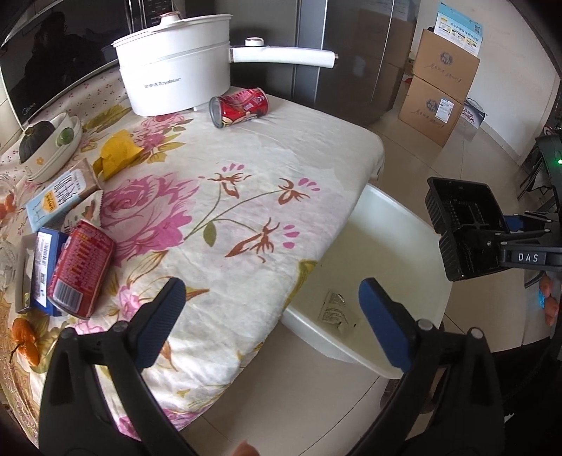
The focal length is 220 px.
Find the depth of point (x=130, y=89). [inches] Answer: ~10.8in
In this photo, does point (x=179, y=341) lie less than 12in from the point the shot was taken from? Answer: yes
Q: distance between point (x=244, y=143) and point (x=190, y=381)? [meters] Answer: ~0.276m
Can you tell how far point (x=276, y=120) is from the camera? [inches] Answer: ~12.5in
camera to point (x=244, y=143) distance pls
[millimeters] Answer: ~277mm
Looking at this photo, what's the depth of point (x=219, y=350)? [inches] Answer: ~5.3in
